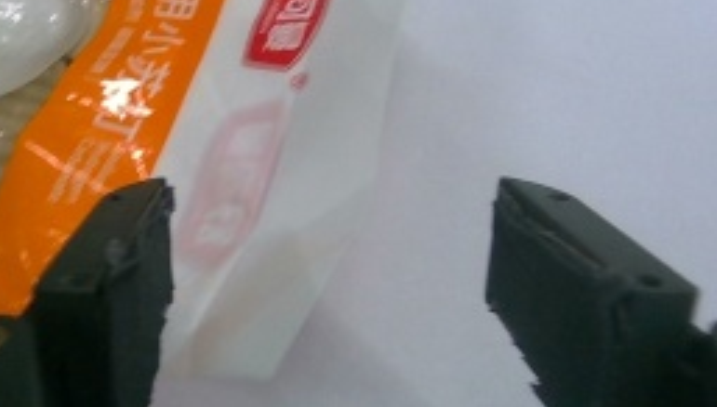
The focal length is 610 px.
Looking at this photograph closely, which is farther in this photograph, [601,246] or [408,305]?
[408,305]

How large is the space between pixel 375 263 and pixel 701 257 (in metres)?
0.092

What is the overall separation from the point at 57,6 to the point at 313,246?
0.104 metres

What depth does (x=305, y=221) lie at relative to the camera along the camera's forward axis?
17.5 cm

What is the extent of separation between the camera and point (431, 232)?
0.588 feet

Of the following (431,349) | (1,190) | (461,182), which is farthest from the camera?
(461,182)

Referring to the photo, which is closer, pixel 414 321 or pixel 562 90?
pixel 414 321

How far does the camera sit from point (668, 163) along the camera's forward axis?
196mm

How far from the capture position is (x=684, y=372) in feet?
0.237

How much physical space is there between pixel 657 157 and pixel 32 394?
0.189 metres

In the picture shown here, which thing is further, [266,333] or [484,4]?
[484,4]

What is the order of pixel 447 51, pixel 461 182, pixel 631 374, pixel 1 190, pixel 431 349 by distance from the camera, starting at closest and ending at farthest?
1. pixel 631 374
2. pixel 1 190
3. pixel 431 349
4. pixel 461 182
5. pixel 447 51

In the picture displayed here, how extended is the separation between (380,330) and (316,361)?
0.063ft

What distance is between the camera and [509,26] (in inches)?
8.54

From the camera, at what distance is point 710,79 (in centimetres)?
21.2

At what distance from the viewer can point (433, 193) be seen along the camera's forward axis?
18.5 centimetres

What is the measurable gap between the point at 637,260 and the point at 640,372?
1.3cm

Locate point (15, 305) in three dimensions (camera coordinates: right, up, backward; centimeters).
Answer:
(-8.0, -2.4, -13.3)

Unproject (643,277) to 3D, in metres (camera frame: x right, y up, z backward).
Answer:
(0.032, -0.008, -0.075)

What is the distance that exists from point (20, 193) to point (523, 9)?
6.89 inches

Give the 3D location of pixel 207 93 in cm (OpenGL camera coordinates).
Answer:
(-4.0, 2.9, -15.8)

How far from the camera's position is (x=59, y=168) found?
0.475 ft

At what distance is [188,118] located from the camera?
155 mm
